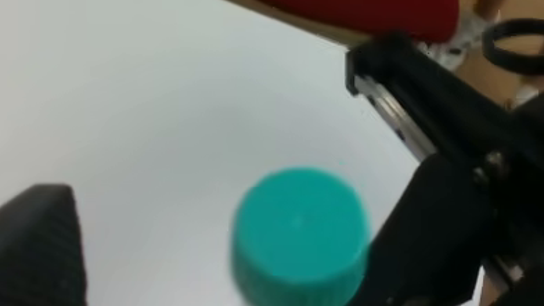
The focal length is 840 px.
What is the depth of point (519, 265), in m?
0.212
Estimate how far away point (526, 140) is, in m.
0.220
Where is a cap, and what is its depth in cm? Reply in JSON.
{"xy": [301, 233], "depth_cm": 12.6}
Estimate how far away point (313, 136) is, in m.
0.617
